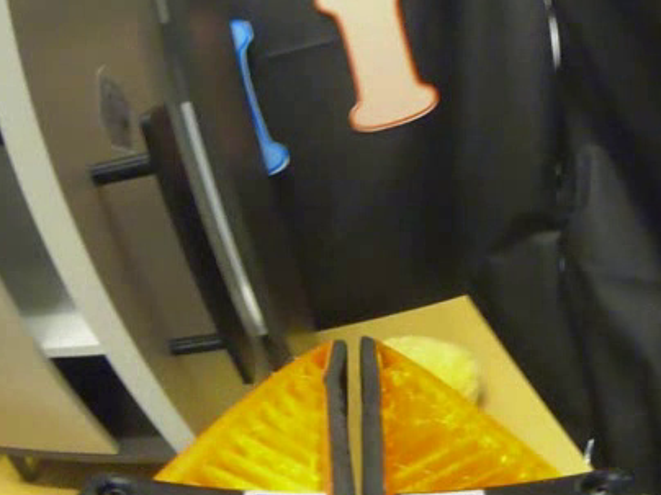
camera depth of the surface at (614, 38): 0.630 m
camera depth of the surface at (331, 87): 0.811 m
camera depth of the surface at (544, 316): 1.013 m
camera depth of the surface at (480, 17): 0.804 m
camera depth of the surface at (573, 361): 1.017 m
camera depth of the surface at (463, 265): 1.012 m
